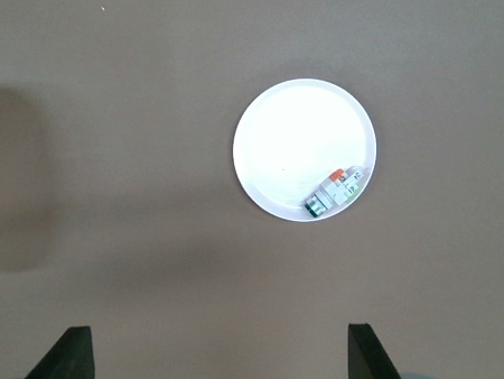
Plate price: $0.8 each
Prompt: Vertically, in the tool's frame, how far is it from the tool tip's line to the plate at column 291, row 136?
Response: up 6.4 cm

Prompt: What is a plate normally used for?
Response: It is normally used for holding or serving food.

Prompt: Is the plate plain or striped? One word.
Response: Plain

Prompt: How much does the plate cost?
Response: The plate costs $0.8.

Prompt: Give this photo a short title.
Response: Small object on a white plate

